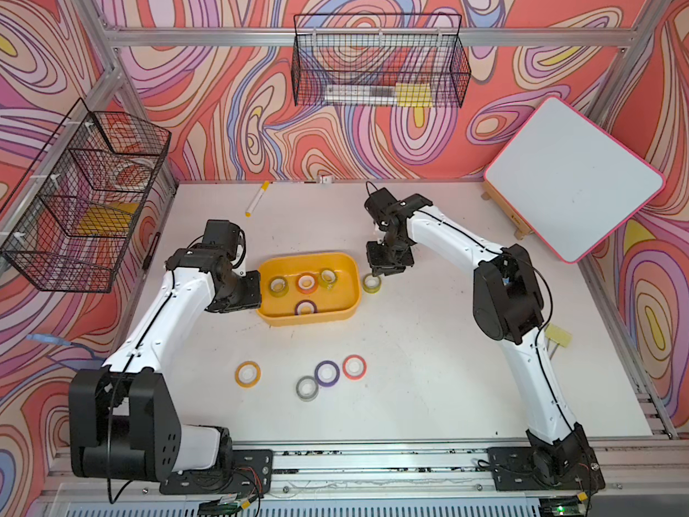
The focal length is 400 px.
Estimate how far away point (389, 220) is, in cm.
76.5
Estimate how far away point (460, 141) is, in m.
1.17
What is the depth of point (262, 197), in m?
1.19
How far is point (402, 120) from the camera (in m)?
1.11
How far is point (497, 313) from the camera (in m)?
0.59
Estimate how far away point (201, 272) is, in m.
0.58
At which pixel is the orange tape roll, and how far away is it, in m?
(248, 374), 0.868 m
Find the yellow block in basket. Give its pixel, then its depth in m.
(101, 220), 0.730 m
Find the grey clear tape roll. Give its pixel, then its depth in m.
(306, 387), 0.845 m
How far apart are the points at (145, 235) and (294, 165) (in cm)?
46.1
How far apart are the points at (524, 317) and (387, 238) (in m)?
0.32
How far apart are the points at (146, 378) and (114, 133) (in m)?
0.76
